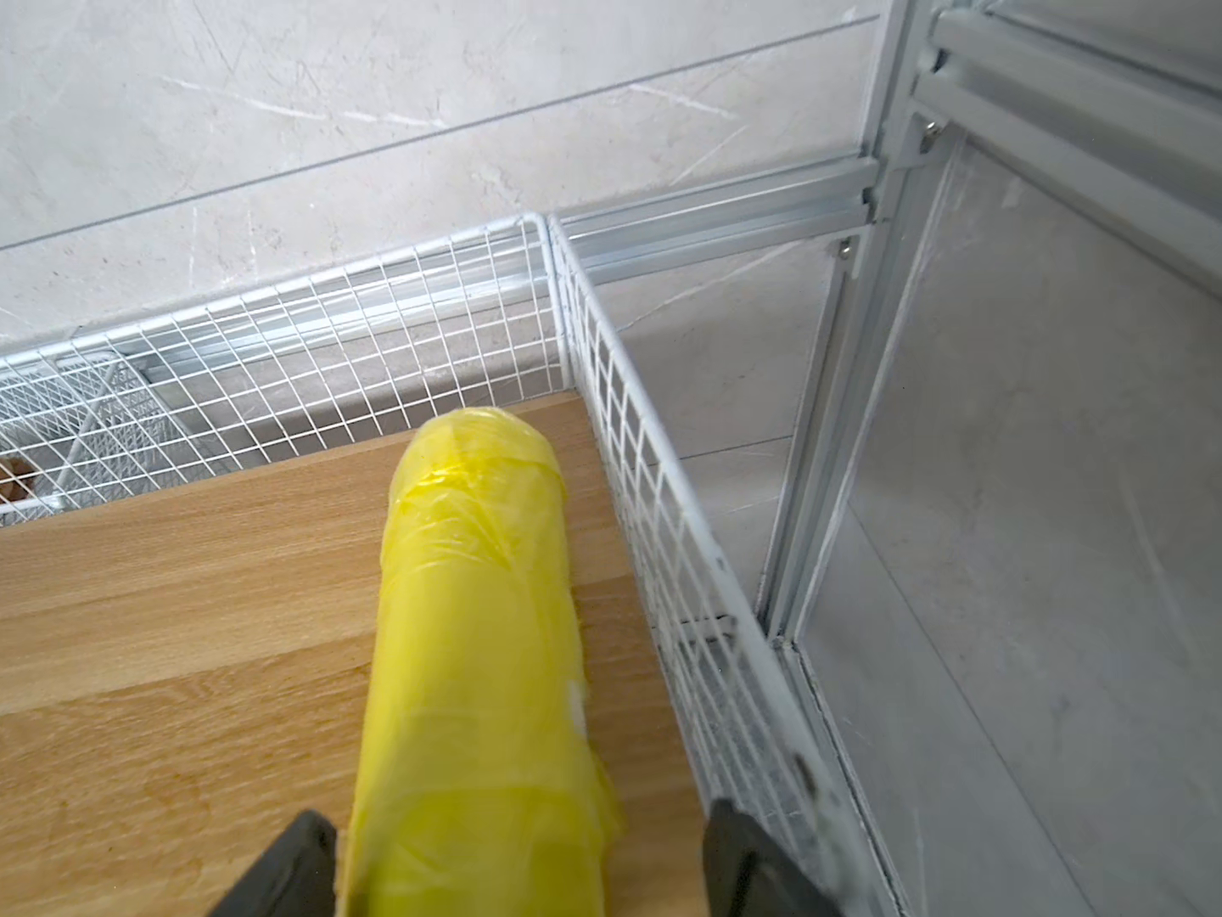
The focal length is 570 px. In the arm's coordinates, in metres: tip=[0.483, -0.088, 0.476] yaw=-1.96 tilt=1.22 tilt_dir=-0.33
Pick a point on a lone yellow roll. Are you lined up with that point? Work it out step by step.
Lone yellow roll: pixel (479, 661)
Going straight down, the gripper lands at: (534, 838)
Offset right in the image ≈ -0.011 m
Offset up in the image ≈ 0.030 m
Image right, in the arm's axes = (cos(yaw), sin(yaw)) = (cos(-1.96), sin(-1.96)) = (-0.379, -0.925)
Image up, in the arm's axes = (-sin(yaw), cos(yaw)) = (0.925, -0.379)
Move = offset right · image right + offset up · image up = -0.011 · (-0.379, -0.925) + 0.030 · (0.925, -0.379) = (0.032, -0.001) m
New position = tip + move = (0.483, -0.088) + (0.032, -0.001) = (0.515, -0.089) m
Length of the move = √(0.032² + (-0.001)²) = 0.032 m
Lined up (within 0.02 m)? 0.032 ≥ 0.02, so no
